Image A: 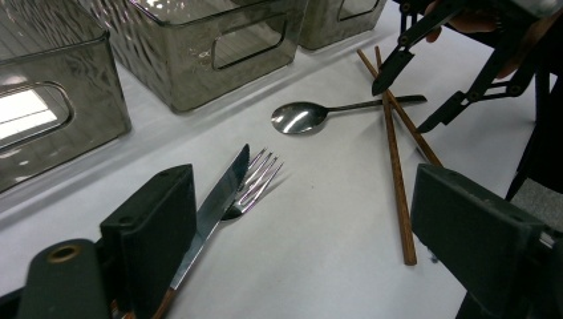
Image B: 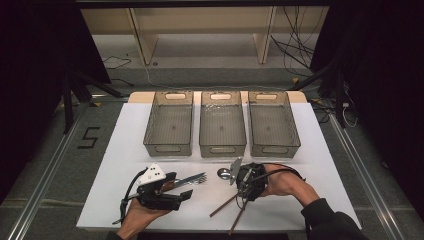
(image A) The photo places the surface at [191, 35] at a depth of 19 centimeters.
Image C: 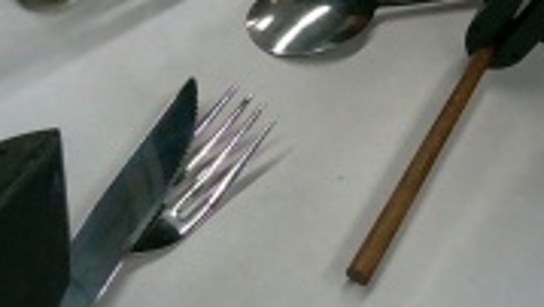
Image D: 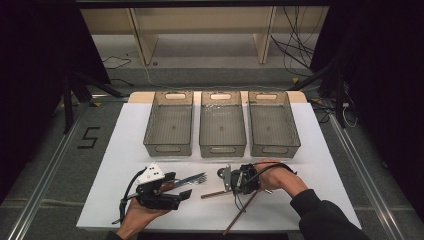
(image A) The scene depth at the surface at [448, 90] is 34 centimeters.
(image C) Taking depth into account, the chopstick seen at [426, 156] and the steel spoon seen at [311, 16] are 8 centimeters apart.
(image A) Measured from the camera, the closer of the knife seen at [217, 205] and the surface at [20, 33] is the knife seen at [217, 205].
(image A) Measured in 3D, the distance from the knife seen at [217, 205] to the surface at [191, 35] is 11 centimeters.
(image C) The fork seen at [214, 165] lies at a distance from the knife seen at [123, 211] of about 4 centimeters.
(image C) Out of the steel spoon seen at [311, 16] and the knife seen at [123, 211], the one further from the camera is the steel spoon.
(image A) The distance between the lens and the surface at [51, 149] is 17 centimeters.
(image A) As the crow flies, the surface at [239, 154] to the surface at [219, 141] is 3 centimeters.
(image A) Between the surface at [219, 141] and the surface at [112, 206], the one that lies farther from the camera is the surface at [219, 141].
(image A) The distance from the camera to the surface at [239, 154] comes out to 21 centimeters.
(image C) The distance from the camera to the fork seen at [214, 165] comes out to 21 centimeters.
